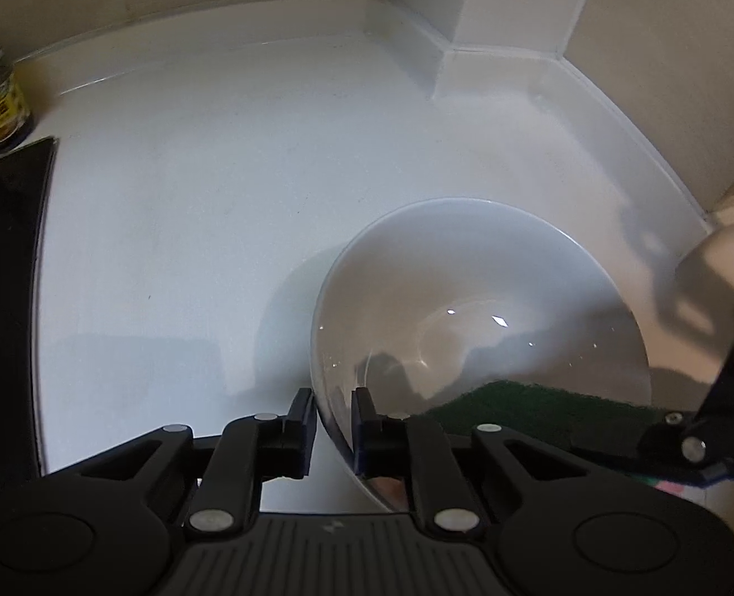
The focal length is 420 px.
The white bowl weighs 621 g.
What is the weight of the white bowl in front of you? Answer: The white bowl weighs 621 g.
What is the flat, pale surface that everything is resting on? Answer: A white countertop.
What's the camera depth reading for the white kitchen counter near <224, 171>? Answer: About 10.1 inches from the camera.
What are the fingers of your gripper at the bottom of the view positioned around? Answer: They are positioned around the rim of a white bowl.
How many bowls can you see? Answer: You can see one bowl.
